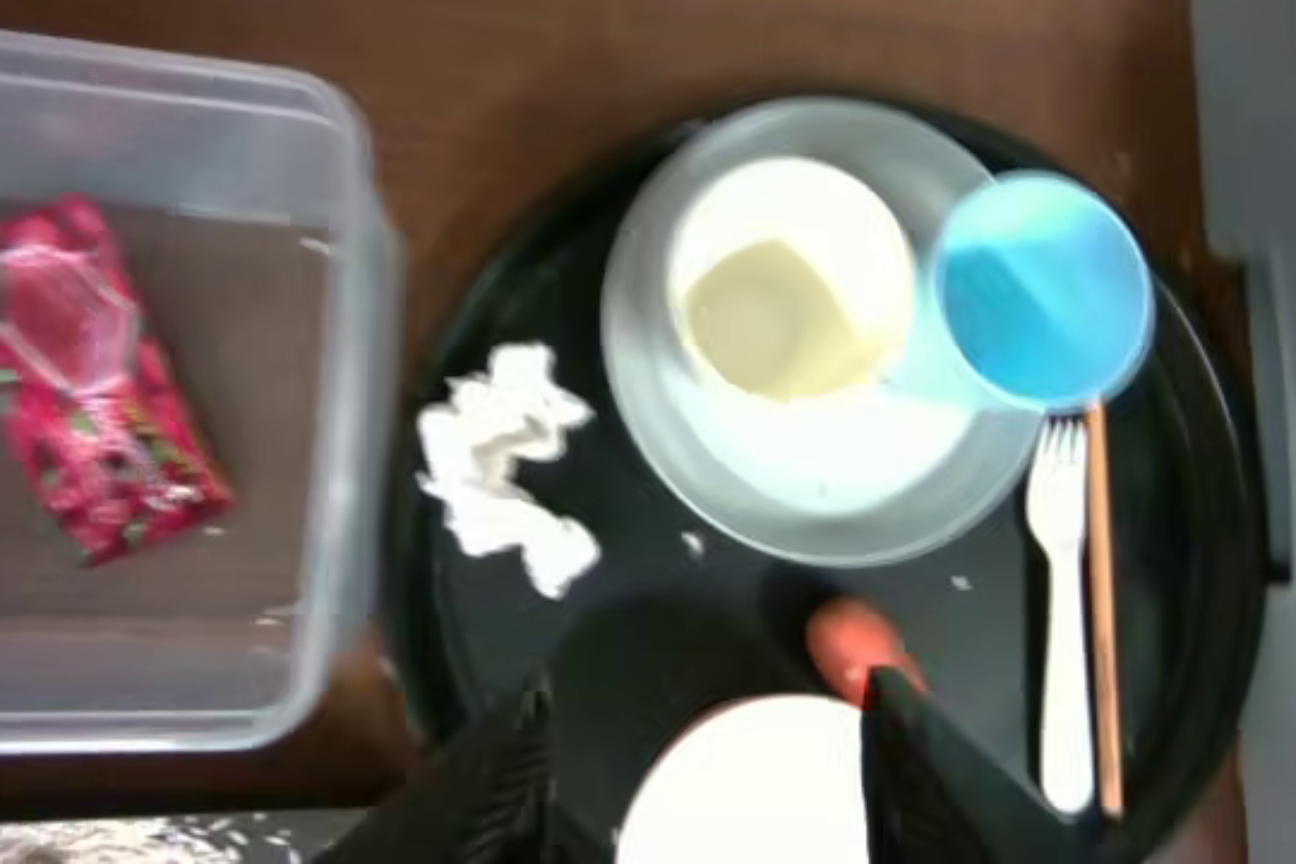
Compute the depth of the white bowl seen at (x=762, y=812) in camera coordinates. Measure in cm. approx. 29.1 cm
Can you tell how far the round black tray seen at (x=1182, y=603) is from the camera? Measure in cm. approx. 34.5 cm
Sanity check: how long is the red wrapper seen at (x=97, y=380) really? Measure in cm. approx. 12.6 cm
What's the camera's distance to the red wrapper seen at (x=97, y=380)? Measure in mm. approx. 280 mm
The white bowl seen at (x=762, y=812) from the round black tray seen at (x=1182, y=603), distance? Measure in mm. approx. 209 mm
